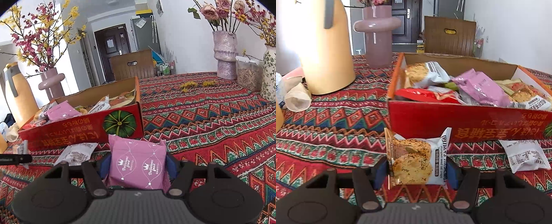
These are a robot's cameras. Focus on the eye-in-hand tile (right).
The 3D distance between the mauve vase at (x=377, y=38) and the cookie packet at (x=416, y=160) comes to 16in.
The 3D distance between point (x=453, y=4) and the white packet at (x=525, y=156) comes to 122in.
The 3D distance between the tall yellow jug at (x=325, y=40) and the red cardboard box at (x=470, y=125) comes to 13in.
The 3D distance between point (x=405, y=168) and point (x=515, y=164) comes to 6in.
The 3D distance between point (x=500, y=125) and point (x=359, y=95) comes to 11in.
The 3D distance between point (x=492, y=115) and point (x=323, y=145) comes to 10in.
